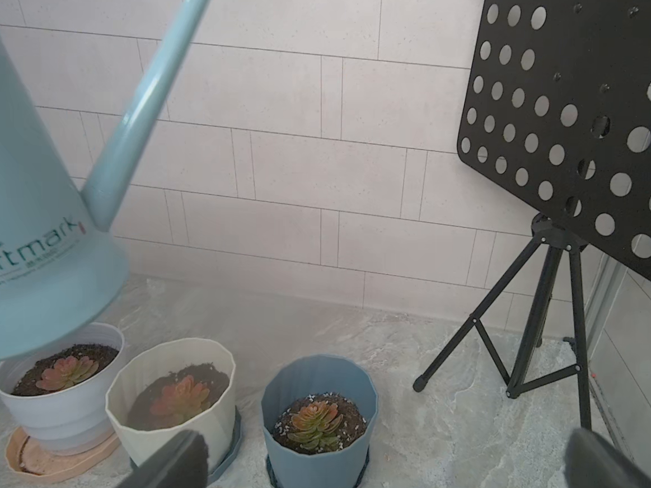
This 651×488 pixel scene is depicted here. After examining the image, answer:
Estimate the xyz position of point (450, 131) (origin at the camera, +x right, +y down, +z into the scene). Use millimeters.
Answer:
(221, -182, 627)

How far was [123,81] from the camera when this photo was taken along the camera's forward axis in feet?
2.414

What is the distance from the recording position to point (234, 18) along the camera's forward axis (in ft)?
2.095

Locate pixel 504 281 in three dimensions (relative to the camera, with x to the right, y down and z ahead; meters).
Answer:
(0.255, 0.050, 0.503)

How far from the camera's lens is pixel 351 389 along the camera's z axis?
52.2 centimetres

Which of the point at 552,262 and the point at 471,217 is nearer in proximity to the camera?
the point at 552,262

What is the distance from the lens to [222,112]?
0.714 m

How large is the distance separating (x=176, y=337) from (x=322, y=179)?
0.379m

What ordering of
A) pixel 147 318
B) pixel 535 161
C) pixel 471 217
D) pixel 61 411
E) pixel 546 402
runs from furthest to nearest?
pixel 147 318 → pixel 471 217 → pixel 546 402 → pixel 61 411 → pixel 535 161

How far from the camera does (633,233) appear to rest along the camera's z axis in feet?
1.091

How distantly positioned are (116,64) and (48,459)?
0.580m

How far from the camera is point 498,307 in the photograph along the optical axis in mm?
745

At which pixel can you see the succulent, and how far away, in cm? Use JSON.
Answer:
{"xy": [66, 370], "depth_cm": 54.1}

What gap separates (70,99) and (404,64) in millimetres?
622

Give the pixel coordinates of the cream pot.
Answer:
[176,417]

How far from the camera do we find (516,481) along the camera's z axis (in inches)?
19.07

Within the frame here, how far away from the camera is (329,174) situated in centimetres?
71.8

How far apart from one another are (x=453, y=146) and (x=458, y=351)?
1.178ft

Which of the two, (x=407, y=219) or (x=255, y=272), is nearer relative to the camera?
(x=407, y=219)
